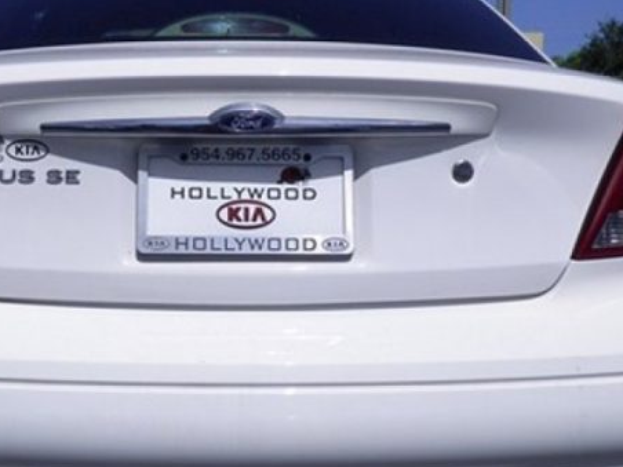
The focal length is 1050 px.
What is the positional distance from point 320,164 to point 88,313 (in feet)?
1.56

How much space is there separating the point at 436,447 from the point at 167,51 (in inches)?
32.7

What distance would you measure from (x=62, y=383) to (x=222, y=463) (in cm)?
29

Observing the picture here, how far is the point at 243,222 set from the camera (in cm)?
180

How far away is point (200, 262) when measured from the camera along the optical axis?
1.79m

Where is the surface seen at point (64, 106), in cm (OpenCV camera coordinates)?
(-43, -22, 177)

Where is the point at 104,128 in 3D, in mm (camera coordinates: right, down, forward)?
(-355, -179, 1767)

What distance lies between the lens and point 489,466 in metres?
1.79

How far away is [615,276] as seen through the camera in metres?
1.91

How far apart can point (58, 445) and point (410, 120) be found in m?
0.81

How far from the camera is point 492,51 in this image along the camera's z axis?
2385mm

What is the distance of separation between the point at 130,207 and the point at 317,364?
42cm

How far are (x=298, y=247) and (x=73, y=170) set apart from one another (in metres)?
0.41

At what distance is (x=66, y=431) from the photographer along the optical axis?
1.69m

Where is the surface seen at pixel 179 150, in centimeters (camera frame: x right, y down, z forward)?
(-23, -14, 181)

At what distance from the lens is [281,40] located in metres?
2.22

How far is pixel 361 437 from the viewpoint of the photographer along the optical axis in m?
1.73

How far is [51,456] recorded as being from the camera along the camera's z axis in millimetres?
1698
